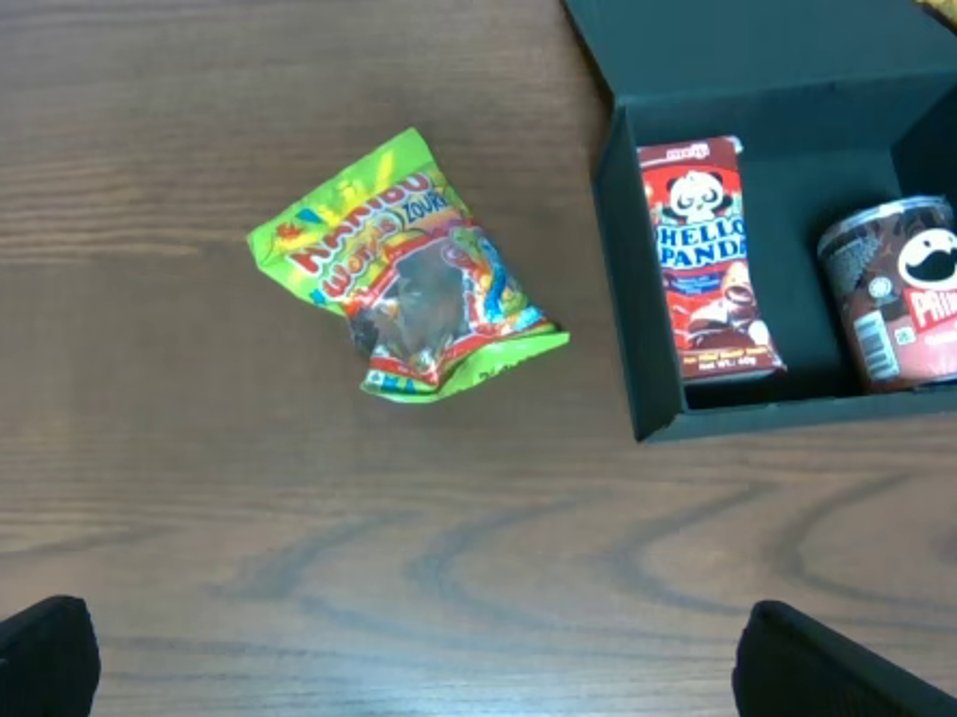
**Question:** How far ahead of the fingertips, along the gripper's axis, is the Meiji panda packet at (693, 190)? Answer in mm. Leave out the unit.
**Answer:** 337

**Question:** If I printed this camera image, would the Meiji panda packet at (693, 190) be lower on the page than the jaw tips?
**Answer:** no

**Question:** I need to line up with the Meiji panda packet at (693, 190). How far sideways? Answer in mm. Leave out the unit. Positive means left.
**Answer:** -162

